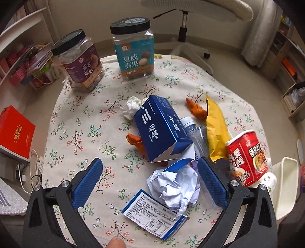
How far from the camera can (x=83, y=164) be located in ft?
0.67

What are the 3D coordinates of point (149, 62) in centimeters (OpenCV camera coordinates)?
(-0.1, -16.1, 26.9)

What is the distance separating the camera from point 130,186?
0.611 feet

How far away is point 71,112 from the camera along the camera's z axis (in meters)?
0.26

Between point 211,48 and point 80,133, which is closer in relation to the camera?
point 80,133

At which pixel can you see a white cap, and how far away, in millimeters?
[187, 121], 197 millimeters

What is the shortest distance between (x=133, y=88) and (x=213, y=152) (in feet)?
0.75

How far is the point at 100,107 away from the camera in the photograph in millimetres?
260

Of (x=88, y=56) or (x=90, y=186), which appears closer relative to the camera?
(x=90, y=186)

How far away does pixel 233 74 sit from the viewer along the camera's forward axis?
0.73m

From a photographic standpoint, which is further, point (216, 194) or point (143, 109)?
point (143, 109)

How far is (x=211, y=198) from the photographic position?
0.17m

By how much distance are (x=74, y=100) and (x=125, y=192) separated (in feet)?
0.88

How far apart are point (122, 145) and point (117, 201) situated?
10.7 cm

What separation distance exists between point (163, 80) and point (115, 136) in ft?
0.60

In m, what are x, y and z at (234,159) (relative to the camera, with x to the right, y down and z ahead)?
(0.124, 0.049, 0.136)

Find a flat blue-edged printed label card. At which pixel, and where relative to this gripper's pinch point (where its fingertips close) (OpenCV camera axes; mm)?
(152, 213), offset (4, 104, 18)

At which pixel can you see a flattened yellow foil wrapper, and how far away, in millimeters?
(215, 129), 169 millimeters

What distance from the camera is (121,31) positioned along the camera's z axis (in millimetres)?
177

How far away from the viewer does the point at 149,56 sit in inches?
9.80
